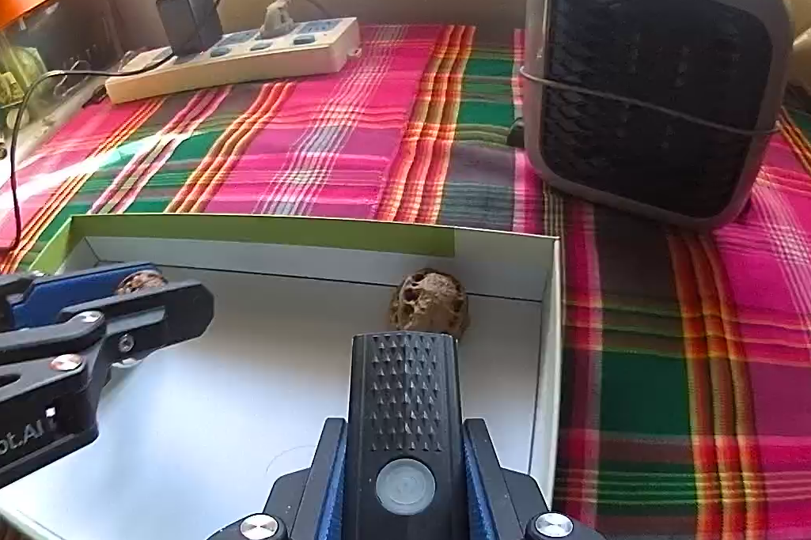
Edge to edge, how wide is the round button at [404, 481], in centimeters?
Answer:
Around 1.3cm across.
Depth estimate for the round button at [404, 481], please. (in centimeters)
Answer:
It's about 10.2cm away.
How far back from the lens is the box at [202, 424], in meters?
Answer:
Maybe 0.173m.
